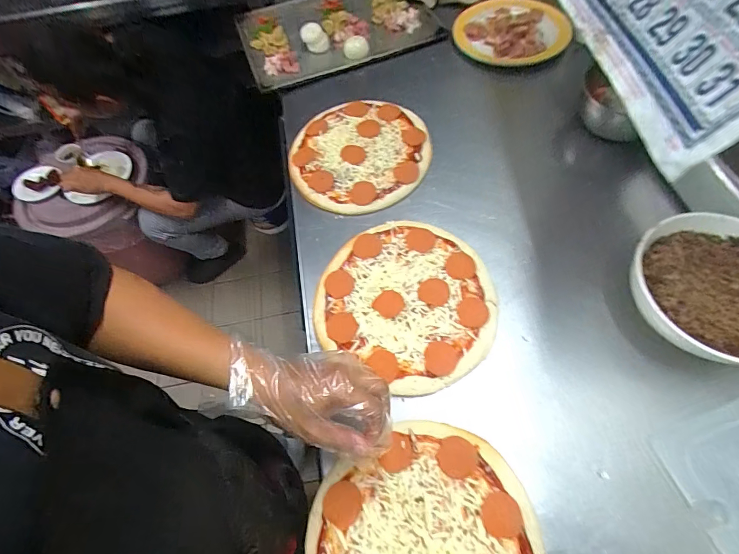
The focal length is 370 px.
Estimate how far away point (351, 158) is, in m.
0.703
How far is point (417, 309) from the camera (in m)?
0.542
